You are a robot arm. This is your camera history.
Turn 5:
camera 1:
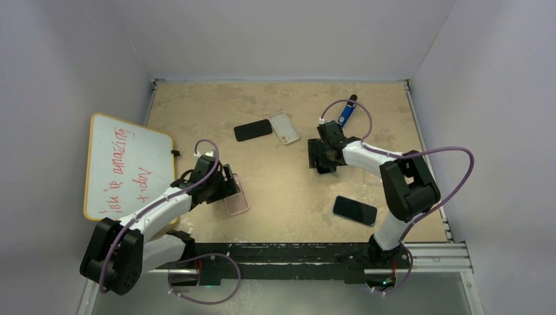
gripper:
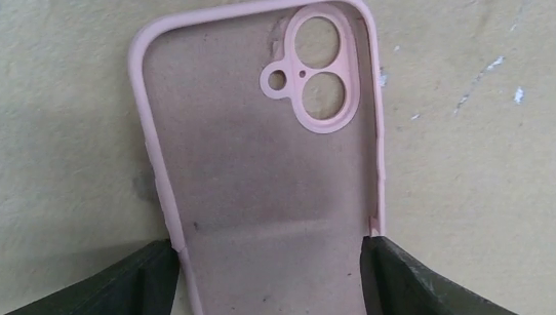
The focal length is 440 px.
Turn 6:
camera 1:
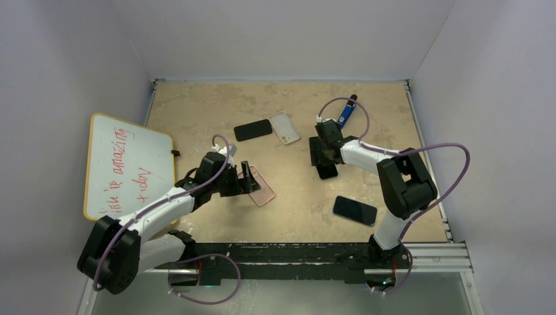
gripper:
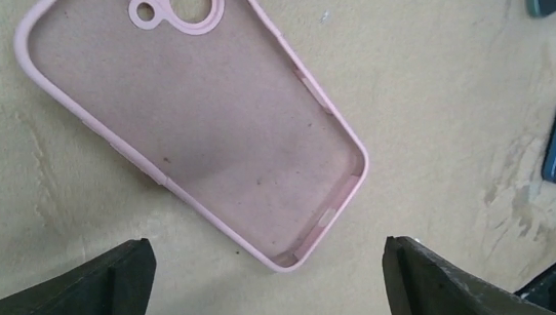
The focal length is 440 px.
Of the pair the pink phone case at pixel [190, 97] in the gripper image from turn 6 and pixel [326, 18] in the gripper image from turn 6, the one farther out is pixel [326, 18] in the gripper image from turn 6.
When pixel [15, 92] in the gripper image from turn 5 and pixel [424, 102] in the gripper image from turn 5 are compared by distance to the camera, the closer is pixel [15, 92] in the gripper image from turn 5.
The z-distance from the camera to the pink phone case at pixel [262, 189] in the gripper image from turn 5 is 15.4 cm.
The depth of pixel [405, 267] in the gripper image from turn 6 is 12.5 cm.
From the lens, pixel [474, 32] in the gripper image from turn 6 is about 26.8 cm away.
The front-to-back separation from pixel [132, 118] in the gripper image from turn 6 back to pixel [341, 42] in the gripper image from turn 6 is 4.6 cm.
